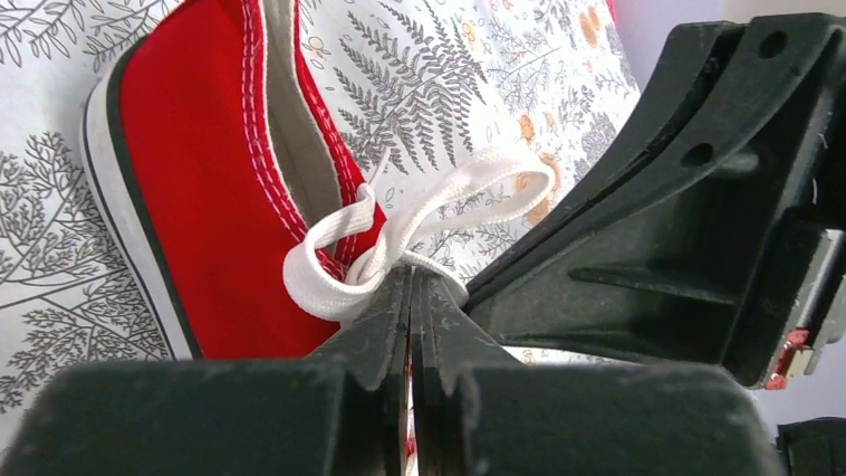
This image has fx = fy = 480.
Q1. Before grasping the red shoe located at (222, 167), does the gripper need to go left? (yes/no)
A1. Yes

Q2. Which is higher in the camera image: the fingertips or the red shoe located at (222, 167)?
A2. The red shoe located at (222, 167)

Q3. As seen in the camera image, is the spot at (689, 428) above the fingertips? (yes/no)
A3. No

